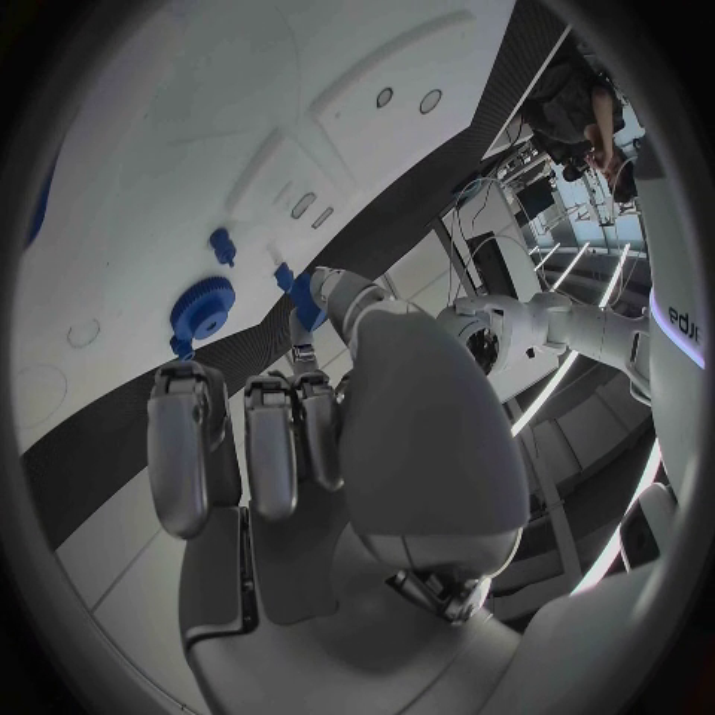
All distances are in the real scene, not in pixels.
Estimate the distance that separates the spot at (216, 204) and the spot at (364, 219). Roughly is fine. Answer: Somewhere around 9 inches.
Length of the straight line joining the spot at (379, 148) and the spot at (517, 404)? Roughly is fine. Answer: Looks like 113 inches.
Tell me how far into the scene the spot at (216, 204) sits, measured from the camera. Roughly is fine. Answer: I'd say 4 inches.
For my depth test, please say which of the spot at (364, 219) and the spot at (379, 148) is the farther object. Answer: I'd go with the spot at (364, 219).
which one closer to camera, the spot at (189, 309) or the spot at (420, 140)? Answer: The spot at (189, 309) is closest.
